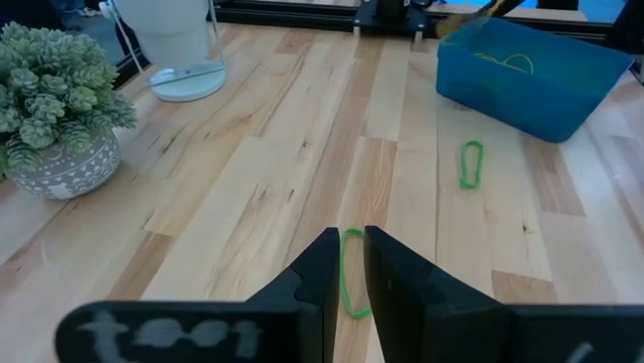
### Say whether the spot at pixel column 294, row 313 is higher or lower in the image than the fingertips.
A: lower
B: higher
A

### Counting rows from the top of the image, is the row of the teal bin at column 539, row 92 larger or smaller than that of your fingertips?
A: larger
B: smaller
B

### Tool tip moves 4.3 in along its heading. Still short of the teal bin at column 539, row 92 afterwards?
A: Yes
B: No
A

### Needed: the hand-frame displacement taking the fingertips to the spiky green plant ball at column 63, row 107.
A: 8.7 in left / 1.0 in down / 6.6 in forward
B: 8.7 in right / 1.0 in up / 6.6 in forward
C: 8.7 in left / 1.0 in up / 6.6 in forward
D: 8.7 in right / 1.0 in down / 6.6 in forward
C

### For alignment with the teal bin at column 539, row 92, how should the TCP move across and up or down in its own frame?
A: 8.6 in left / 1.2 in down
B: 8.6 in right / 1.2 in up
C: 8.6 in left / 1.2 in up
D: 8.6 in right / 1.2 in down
B

